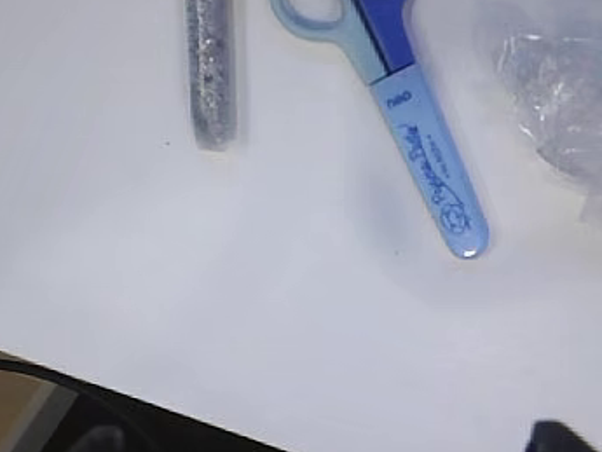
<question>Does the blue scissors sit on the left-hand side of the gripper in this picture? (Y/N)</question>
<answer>N</answer>
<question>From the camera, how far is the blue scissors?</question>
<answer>roughly 11.3 inches</answer>
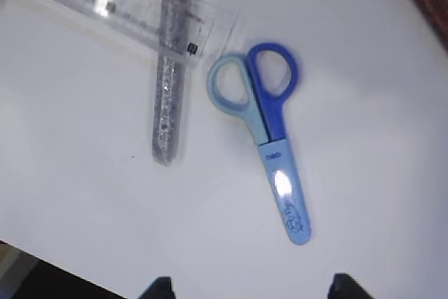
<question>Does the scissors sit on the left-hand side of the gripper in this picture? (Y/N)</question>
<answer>N</answer>
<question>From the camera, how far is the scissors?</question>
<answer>roughly 10.0 inches</answer>
